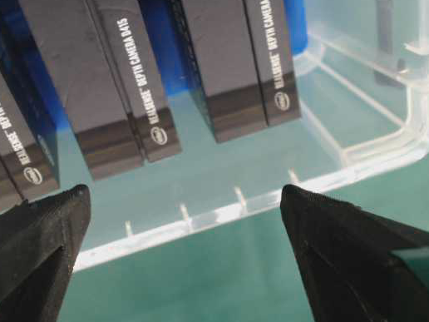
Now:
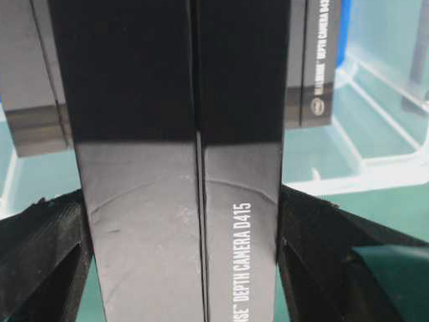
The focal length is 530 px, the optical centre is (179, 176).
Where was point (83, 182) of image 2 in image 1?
moved
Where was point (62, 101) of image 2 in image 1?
[5, 153]
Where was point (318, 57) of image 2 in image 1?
[270, 48]
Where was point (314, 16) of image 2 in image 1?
[255, 4]
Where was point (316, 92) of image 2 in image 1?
[277, 86]
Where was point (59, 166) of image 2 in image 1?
hidden
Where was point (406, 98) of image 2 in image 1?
[378, 72]
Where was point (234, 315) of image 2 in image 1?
out of view
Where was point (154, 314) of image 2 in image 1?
out of view
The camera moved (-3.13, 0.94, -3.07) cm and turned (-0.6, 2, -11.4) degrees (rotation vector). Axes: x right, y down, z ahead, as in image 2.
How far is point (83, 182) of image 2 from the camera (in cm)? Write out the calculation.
Same point in image 1: it moved, so can't triangulate
Depth by eye ≈ 13.8 cm
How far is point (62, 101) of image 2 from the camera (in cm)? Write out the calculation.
Same point in image 1: (5, 153)
Lens distortion: small
Without the rotation = (5, 153) rotated by (0.6, -2, 11.4) degrees = (-7, 111)
Parallax in x = -7 - 62 = -69 px
Pixels from centre = -7 - 179 = -186 px
Depth = (focal length × move right - pixels from centre × move ahead) / parallax = (530 × (-3.13) - (-186) × (-3.07)) / (-69) = (-1658.9 - 571.02) / (-69) = -2229.92 / (-69) = 32.3 cm
